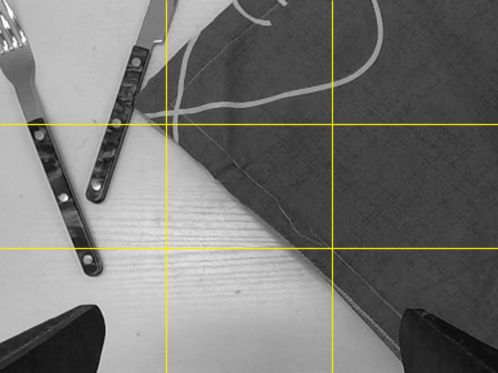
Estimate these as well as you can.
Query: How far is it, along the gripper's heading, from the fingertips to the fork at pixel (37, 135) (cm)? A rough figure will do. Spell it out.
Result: twenty centimetres
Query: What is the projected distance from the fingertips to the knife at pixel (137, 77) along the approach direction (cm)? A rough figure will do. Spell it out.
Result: twenty-four centimetres
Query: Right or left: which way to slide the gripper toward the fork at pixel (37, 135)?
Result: left
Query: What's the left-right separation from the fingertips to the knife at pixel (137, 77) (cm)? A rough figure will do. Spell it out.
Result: nine centimetres left
